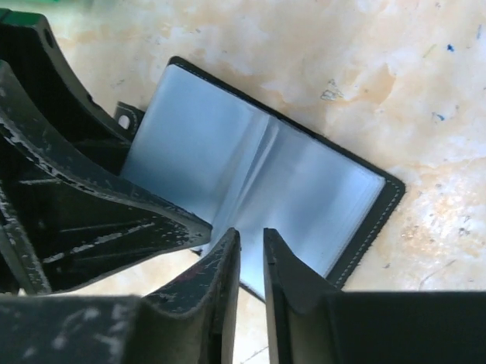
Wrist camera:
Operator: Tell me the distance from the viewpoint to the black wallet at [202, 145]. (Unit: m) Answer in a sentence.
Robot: Measured from the camera, the black wallet at [202, 145] is 0.182m away.
